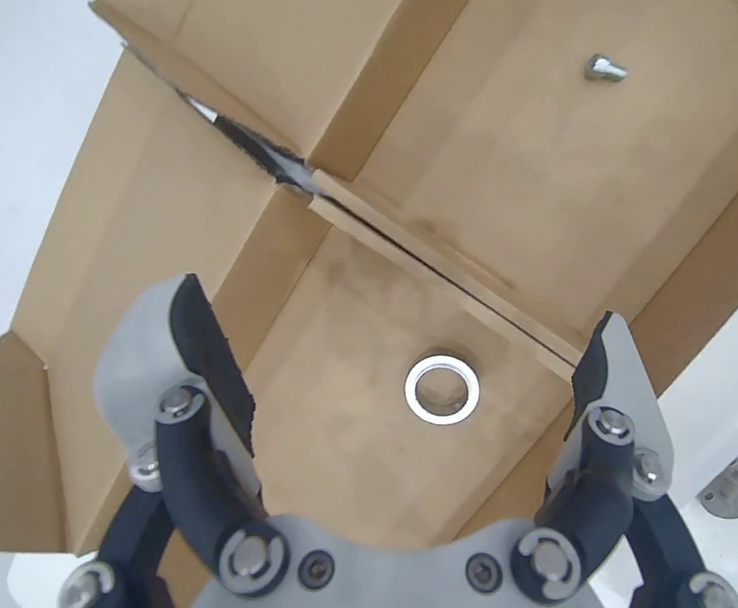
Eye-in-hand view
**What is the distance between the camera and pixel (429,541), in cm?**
roughly 30 cm

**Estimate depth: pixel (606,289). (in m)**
roughly 0.24 m

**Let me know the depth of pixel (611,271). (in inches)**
roughly 9 in

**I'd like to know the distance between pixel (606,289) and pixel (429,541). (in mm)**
roughly 226 mm

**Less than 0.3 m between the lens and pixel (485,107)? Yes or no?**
yes

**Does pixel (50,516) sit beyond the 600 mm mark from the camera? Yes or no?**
no

